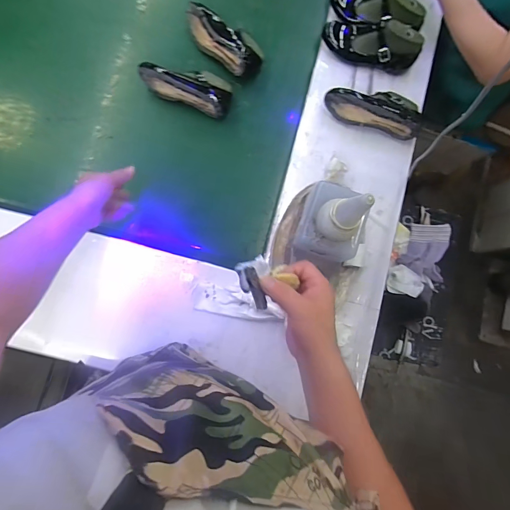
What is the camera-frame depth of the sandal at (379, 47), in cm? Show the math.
Edge pixels: (322, 30), (420, 53)
Real size parallel to the image plane ~ 21.1 cm
Size in pixels = sqrt((420 - 322)**2 + (53 - 30)**2) = 101 px
Focal length ~ 330 px
Distance from the camera = focal length * real size / size in pixels = 330 * 21.1 / 101 = 68.9 cm
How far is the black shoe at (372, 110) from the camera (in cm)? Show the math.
Edge pixels: (325, 94), (422, 123)
Real size parallel to the image plane ~ 20.5 cm
Size in pixels = sqrt((422 - 325)**2 + (123 - 94)**2) = 101 px
Distance from the camera = focal length * real size / size in pixels = 330 * 20.5 / 101 = 67.0 cm
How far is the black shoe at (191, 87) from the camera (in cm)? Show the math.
Edge pixels: (138, 67), (231, 102)
Real size parallel to the image plane ~ 21.8 cm
Size in pixels = sqrt((231 - 138)**2 + (102 - 67)**2) = 99 px
Distance from the camera = focal length * real size / size in pixels = 330 * 21.8 / 99 = 72.7 cm
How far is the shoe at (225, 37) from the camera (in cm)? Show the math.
Edge pixels: (187, 13), (260, 68)
Real size parallel to the image plane ~ 20.7 cm
Size in pixels = sqrt((260 - 187)**2 + (68 - 13)**2) = 91 px
Distance from the camera = focal length * real size / size in pixels = 330 * 20.7 / 91 = 75.1 cm
